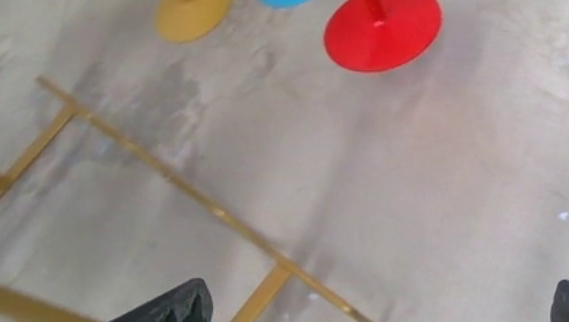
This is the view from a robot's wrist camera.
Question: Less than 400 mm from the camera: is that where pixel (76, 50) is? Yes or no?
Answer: No

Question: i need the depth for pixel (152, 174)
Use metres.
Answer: Approximately 0.507 m.

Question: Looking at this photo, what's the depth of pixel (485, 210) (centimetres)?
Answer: Estimated at 37.4 cm.

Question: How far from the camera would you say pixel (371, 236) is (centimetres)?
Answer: The depth is 40.1 cm.

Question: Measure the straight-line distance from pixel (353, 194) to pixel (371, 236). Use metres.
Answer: roughly 0.034 m

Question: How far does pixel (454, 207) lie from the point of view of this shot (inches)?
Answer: It's about 15.1 in away.

